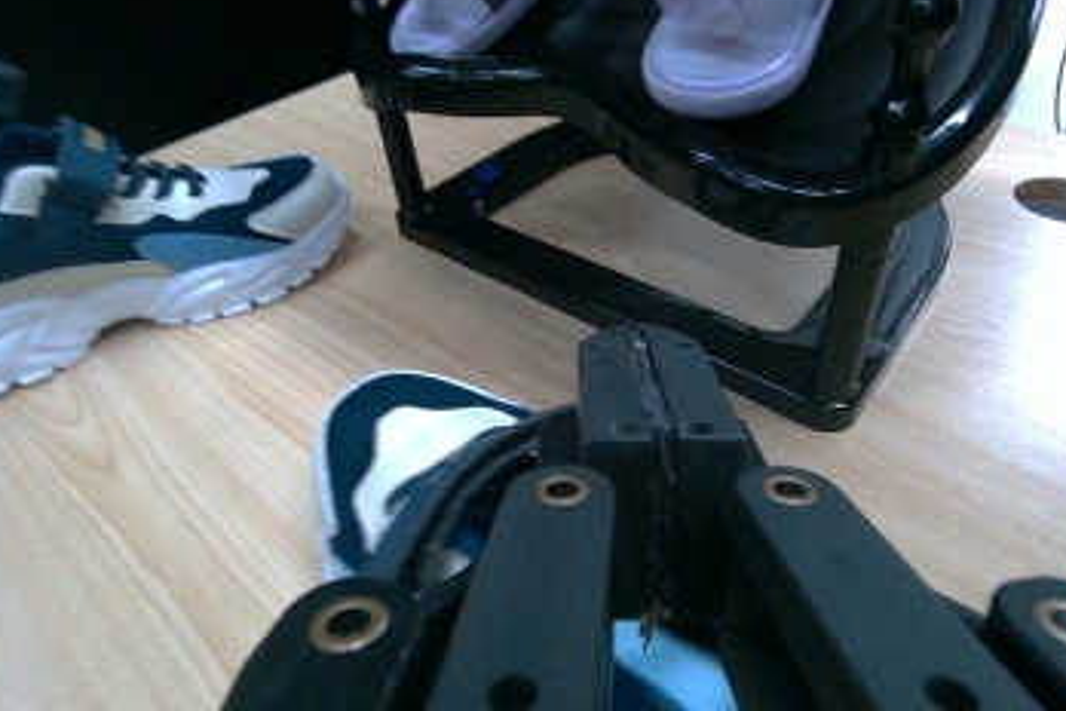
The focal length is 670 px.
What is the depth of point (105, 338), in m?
0.336
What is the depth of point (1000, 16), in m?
0.203
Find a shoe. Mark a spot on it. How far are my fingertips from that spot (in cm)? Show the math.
Where the fingertips would meet: pixel (629, 380), depth ~ 11.2 cm
Shoe: pixel (90, 237), depth ~ 29.7 cm
Ahead = object depth - fingertip depth = 29.7 - 11.2 = 18.5 cm
Right of the fingertips ~ -22.7 cm
Down from the fingertips ~ -5.3 cm
Distance = sqrt(ahead**2 + right**2 + down**2) = sqrt(18.5**2 + (-22.7)**2 + (-5.3)**2) = 29.8 cm
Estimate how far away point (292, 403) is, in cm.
29.2
